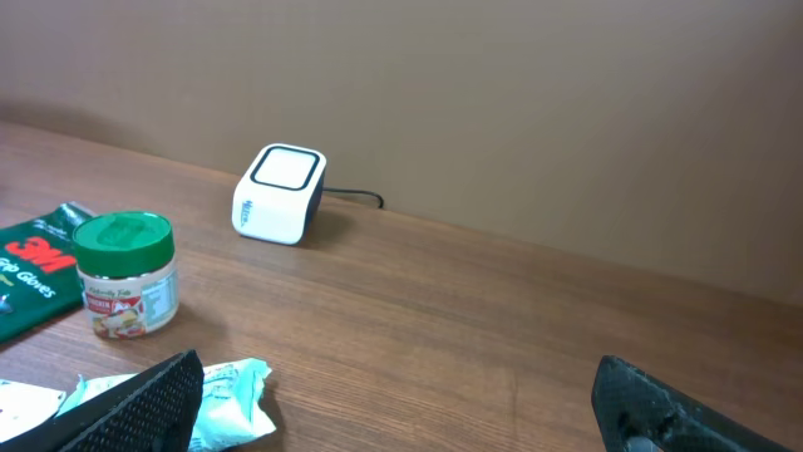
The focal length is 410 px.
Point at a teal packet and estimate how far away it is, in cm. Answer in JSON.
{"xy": [40, 289], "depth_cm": 33.4}
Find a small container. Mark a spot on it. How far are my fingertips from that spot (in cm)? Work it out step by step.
Where the fingertips would meet: pixel (396, 374), depth: about 9.5 cm
Small container: pixel (123, 246), depth: about 29.5 cm
Forward = object depth - fingertip depth = 29.5 - 9.5 = 20.0 cm
Right of the fingertips: about -20.0 cm
Down from the fingertips: about -1.9 cm
Straight-line distance = sqrt(forward^2 + right^2 + down^2) = sqrt(20.0^2 + (-20.0)^2 + (-1.9)^2) = 28.3 cm
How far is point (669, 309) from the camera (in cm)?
51.6
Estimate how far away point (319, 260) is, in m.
0.479
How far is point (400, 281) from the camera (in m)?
0.467
